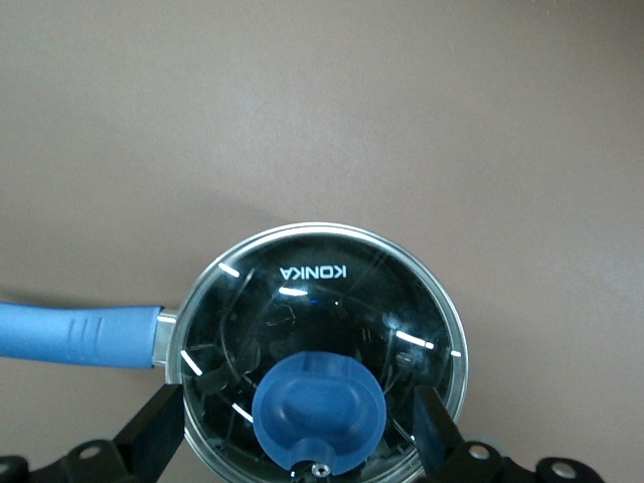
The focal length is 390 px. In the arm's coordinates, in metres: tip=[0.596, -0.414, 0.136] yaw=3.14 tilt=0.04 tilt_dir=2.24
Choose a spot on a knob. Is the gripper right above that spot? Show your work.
Knob: at (319, 408)
Where the gripper would land: (301, 384)
Error right in the picture: about 0.008 m
Error up in the picture: about -0.011 m
Picture right, in the arm's axes = (cos(yaw), sin(yaw)) = (cos(3.14), sin(3.14)) = (-1.000, 0.002)
Picture up, in the arm's axes = (-sin(yaw), cos(yaw)) = (-0.002, -1.000)
Move = error right * picture right + error up * picture up = 0.008 * (-1.000, 0.002) + (-0.011) * (-0.002, -1.000) = (-0.008, 0.011) m
Goal = tip + move = (0.596, -0.414) + (-0.008, 0.011) = (0.588, -0.403) m
Distance to move = sqrt((-0.008)^2 + 0.011^2) = 0.014 m
Lined up (within 0.02 m)? 0.014 < 0.02, so yes
